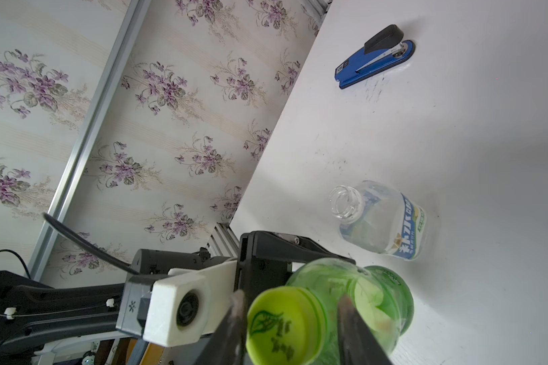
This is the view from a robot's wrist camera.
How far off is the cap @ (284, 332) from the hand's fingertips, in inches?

0.3 in.

